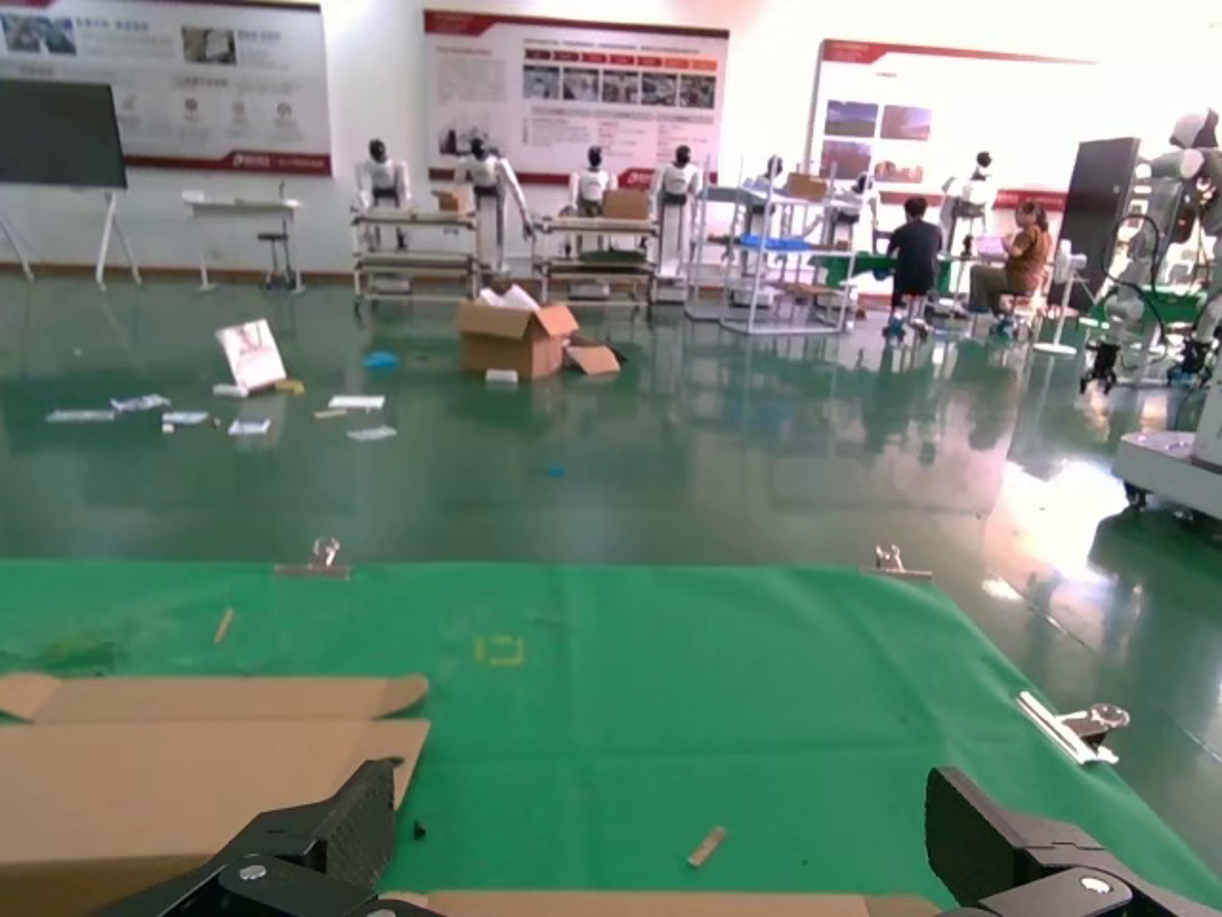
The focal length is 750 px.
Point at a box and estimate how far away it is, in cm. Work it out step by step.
Position in the image: (503, 339)
Endpoints: (460, 339), (563, 341)
Span in pixels = √((563 - 460)² + (341 - 339)²) = 103 px
Physical span ≈ 61.0 cm
Depth = focal length × physical span / span in pixels = 750 × 61.0 / 103 = 444.2 cm
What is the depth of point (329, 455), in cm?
338.1
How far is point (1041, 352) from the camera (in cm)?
600.1
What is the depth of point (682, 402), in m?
4.503
